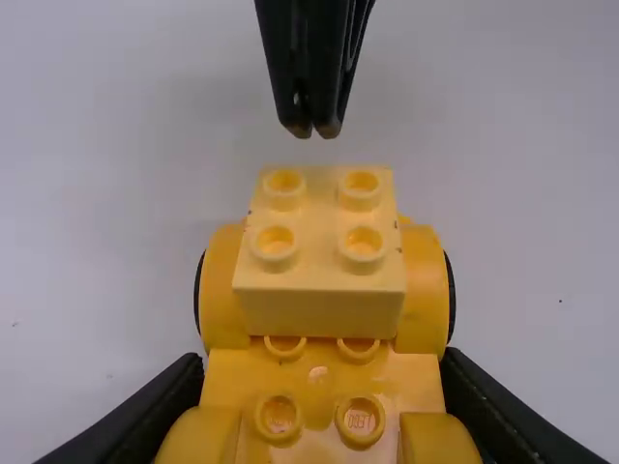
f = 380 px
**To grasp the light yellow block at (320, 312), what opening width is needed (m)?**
0.032 m

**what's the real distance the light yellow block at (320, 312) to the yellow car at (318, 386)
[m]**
0.016 m

